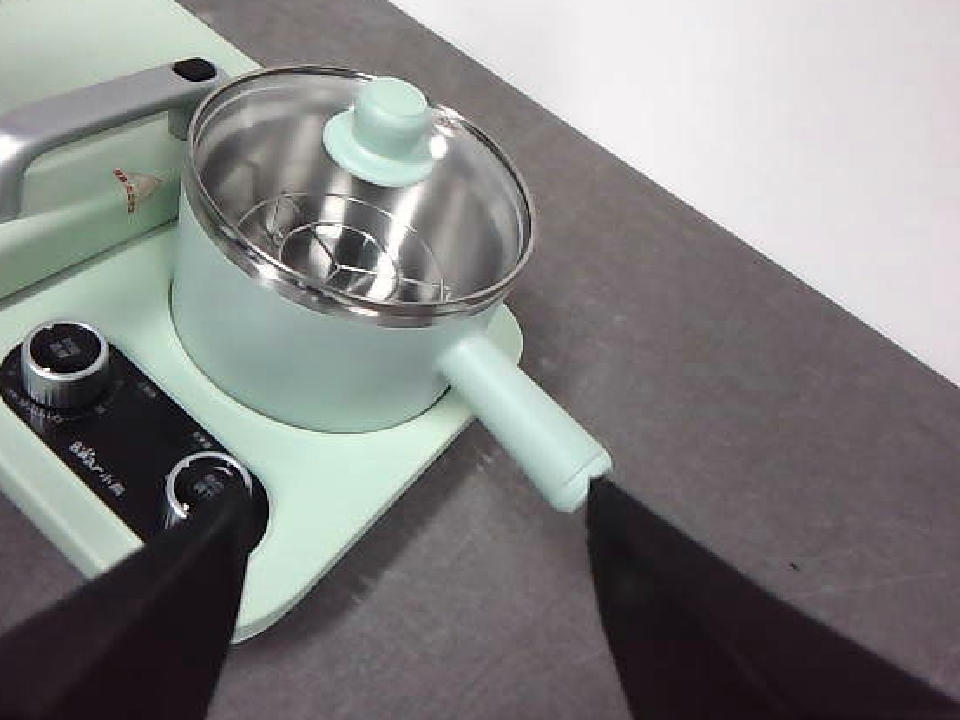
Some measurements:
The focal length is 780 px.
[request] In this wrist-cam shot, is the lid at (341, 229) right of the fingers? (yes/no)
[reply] no
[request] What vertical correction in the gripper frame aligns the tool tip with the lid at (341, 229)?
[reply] 1.2 in down
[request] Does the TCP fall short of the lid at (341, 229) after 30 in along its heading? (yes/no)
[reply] no
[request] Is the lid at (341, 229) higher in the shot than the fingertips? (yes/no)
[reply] yes
